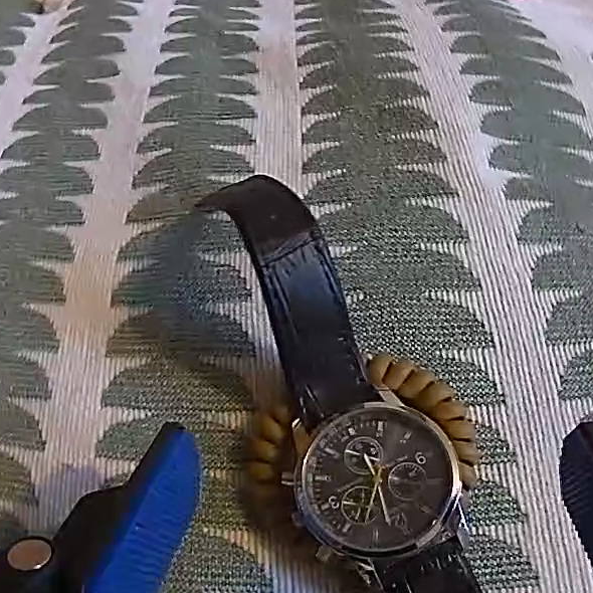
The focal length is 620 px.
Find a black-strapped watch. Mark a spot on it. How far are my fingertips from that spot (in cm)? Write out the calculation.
Where the fingertips would meet: at (382, 444), depth ~ 12.9 cm
Black-strapped watch: at (378, 487), depth ~ 13.4 cm
Ahead = object depth - fingertip depth = 13.4 - 12.9 = 0.5 cm
Right of the fingertips ~ -0.1 cm
Down from the fingertips ~ 1.2 cm
Distance = sqrt(ahead**2 + right**2 + down**2) = sqrt(0.5**2 + (-0.1)**2 + 1.2**2) = 1.3 cm
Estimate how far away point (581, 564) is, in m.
0.138
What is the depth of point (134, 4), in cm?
28.0
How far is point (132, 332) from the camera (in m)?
0.172
